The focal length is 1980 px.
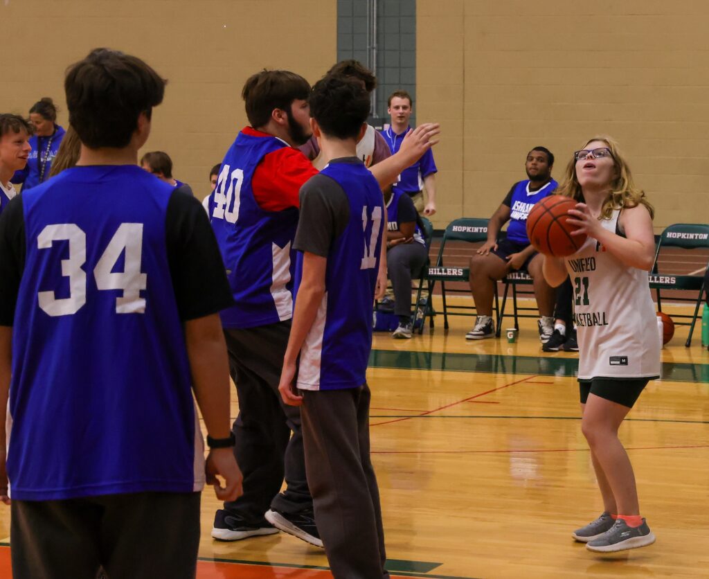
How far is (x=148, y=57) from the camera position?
25346mm

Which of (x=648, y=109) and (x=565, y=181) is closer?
(x=565, y=181)

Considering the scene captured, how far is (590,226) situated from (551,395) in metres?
5.85

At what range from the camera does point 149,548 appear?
377 centimetres

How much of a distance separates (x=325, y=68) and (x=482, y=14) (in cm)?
214

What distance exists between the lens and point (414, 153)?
622 cm

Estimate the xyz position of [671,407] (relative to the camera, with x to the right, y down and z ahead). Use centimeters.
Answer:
(191, 71, 1192)

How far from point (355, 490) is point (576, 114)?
17.7 meters

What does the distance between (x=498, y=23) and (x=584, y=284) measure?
16.6 metres

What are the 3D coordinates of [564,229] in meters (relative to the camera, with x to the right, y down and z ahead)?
(0.73, -0.21, 6.91)

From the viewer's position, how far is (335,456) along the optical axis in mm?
5857

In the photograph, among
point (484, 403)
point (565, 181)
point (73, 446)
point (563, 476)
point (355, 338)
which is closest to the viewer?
point (73, 446)

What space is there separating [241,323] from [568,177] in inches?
55.2

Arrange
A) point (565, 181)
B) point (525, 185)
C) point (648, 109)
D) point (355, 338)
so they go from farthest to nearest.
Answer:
1. point (648, 109)
2. point (525, 185)
3. point (565, 181)
4. point (355, 338)

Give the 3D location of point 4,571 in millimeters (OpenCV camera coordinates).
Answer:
(-1170, 941, 6619)

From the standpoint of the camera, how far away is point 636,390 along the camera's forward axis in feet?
23.1

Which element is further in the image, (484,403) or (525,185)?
(525,185)

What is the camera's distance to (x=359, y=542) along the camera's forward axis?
5.80m

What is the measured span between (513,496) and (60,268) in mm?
4991

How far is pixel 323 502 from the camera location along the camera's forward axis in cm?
589

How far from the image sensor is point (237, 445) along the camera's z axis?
7.39m

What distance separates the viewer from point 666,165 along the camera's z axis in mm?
22871

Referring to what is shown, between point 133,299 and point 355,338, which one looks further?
point 355,338
